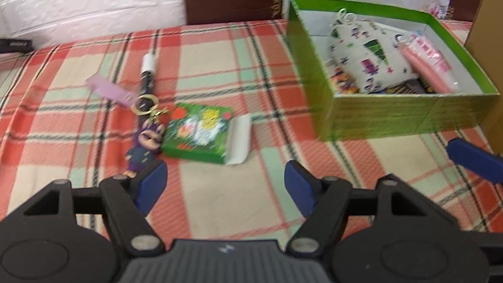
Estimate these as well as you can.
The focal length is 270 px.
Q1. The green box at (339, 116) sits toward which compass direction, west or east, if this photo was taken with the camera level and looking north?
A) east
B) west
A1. A)

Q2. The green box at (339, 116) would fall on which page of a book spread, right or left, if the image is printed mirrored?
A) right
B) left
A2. B)

